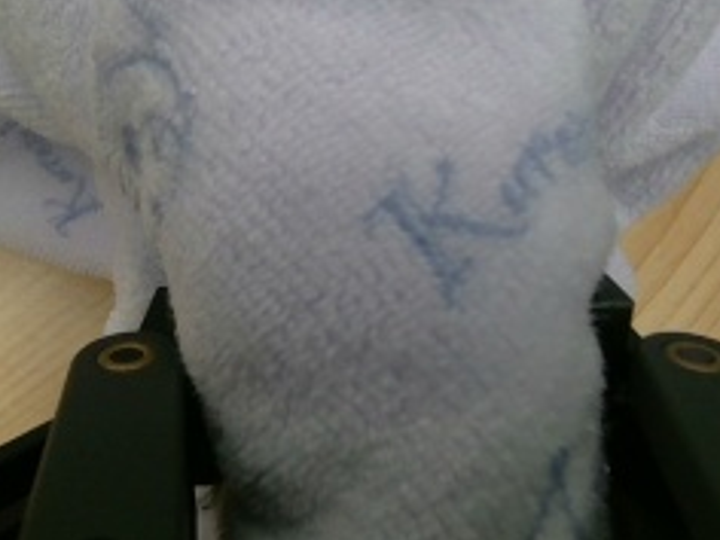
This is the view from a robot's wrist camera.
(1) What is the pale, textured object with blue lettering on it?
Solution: It is a piece of soft fabric that appears to be a towel or cloth.
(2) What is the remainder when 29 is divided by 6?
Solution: The remainder is 5.
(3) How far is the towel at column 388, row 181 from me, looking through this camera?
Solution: The camera is 6.6 cm from the towel at column 388, row 181.
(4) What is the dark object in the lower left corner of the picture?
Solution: A black gripper finger.
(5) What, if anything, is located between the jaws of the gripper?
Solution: A pale cloth with blue printing is between the jaws of the gripper.
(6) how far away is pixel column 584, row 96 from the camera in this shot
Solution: It's 7.4 cm away.
